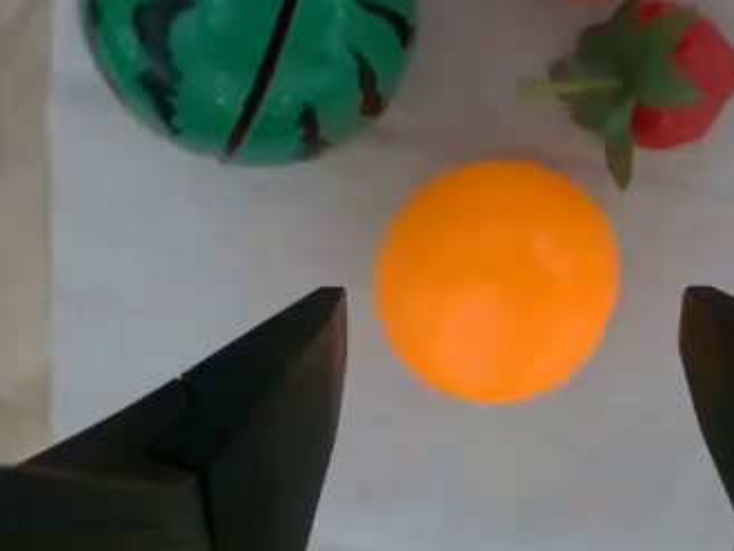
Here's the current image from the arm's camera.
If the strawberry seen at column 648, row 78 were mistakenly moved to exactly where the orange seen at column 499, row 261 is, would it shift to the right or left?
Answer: Left.
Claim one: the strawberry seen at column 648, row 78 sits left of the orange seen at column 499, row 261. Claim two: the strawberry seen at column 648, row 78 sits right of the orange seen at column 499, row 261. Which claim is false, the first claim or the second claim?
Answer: The first claim.
